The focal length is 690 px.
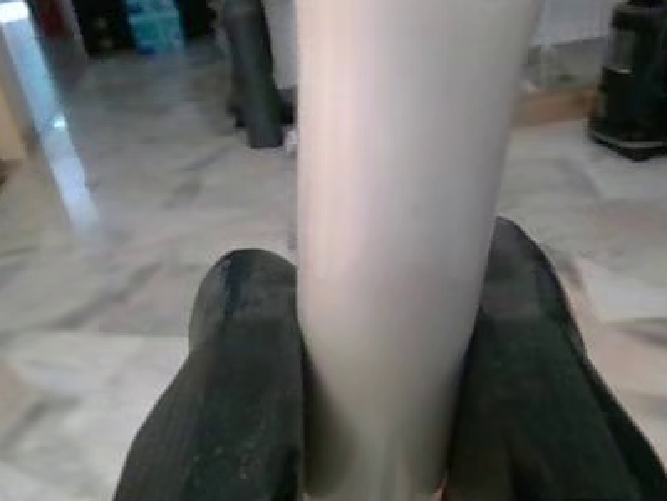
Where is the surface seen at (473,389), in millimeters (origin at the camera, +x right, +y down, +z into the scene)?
(15, 15, 76)

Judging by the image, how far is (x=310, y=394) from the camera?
0.254ft

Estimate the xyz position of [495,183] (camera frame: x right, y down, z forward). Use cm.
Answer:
(1.6, -0.7, 6.8)

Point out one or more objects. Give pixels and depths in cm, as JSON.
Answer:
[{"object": "pale broom handle", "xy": [389, 185], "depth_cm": 6.3}]

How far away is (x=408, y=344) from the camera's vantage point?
0.231ft

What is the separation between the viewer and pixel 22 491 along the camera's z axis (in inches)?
41.55

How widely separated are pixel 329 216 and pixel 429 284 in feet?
0.04

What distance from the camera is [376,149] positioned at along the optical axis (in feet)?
0.20

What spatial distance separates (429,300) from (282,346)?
1.7 centimetres

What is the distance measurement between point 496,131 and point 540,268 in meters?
0.03

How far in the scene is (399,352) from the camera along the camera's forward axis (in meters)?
0.07

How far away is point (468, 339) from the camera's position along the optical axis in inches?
3.03

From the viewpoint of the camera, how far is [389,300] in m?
0.07

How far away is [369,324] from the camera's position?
0.227 feet
